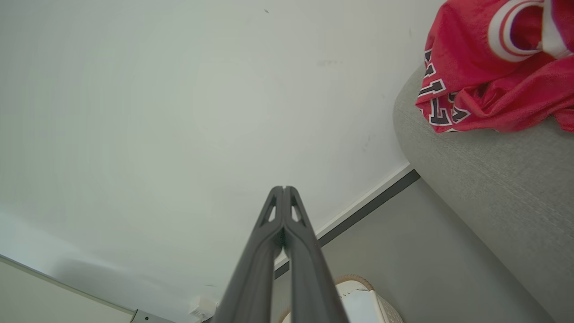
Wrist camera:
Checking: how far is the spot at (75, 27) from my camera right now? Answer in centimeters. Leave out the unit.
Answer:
42.8
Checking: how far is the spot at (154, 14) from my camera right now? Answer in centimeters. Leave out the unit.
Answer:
42.4
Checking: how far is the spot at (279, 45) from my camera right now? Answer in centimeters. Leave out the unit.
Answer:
46.1
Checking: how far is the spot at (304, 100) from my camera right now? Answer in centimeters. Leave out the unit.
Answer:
52.6
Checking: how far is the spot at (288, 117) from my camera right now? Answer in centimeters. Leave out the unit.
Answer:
54.7
